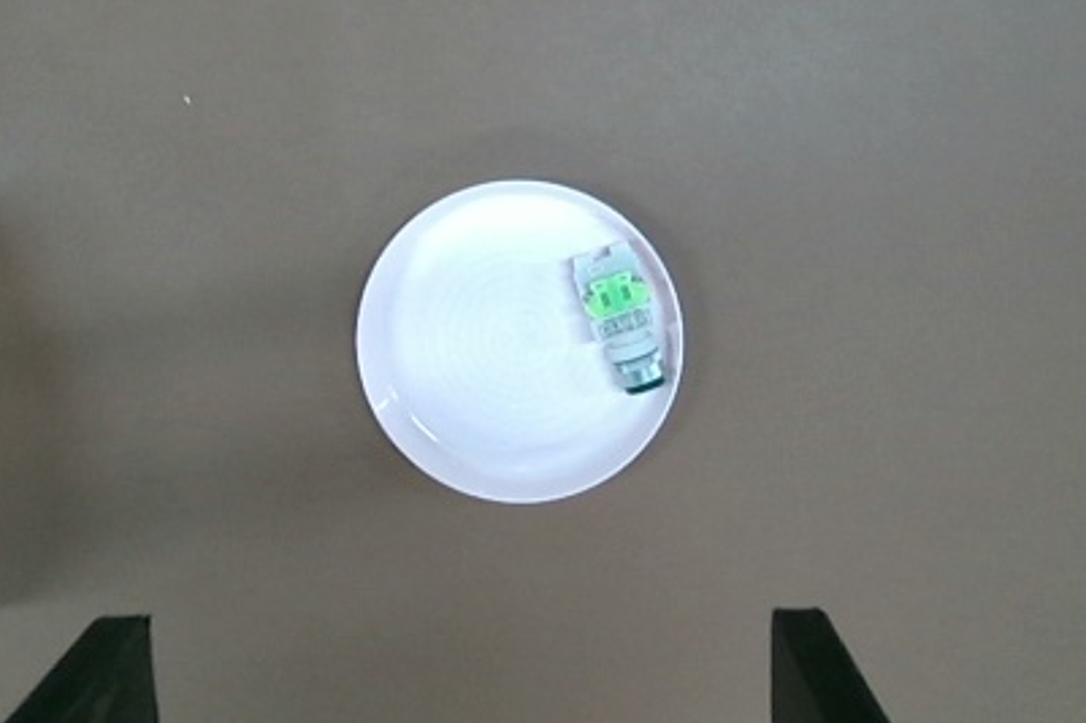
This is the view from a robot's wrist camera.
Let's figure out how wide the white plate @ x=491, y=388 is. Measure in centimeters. 18.2 cm
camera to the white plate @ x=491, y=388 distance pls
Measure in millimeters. 606 mm from the camera.
